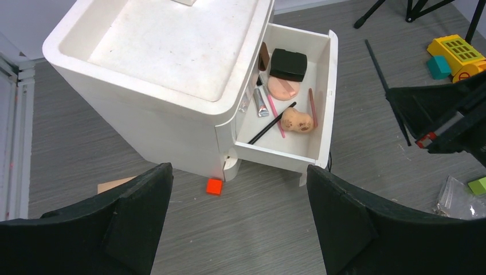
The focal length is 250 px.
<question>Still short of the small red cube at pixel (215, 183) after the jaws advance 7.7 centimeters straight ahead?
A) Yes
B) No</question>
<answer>A</answer>
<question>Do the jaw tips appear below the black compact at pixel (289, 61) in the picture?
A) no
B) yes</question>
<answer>B</answer>
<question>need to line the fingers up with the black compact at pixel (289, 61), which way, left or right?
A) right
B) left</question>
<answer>A</answer>
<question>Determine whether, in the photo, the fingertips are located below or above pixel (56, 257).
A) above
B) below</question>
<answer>A</answer>
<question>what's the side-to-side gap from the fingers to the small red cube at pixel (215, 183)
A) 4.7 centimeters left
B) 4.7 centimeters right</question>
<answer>A</answer>
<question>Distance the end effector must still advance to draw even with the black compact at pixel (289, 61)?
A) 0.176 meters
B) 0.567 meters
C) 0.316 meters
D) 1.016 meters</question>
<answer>C</answer>
